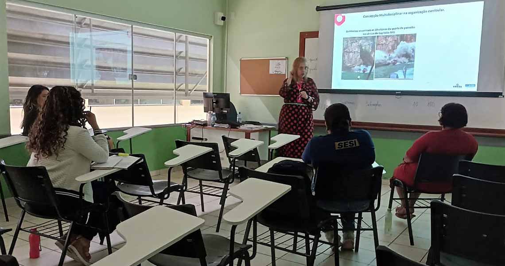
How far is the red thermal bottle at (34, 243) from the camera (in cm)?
275.2
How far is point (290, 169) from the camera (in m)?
2.326
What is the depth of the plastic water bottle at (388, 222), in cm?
358.2
